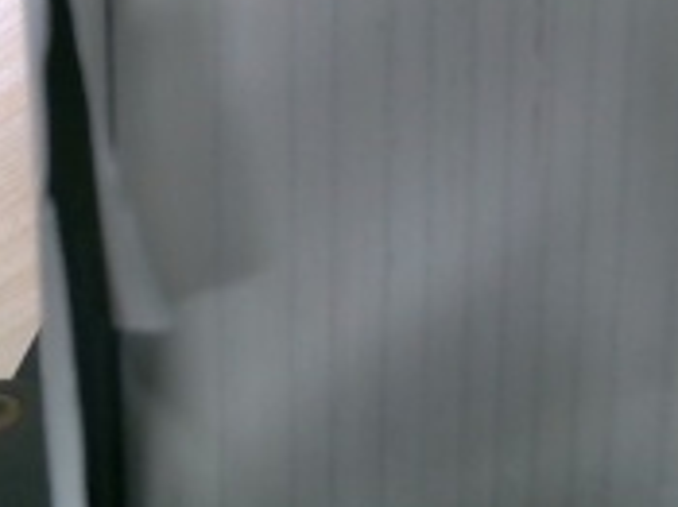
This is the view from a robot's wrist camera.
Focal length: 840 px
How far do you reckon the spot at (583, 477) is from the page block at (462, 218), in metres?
0.022 m
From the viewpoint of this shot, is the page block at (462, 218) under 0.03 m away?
No
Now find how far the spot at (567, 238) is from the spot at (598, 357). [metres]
0.009 m
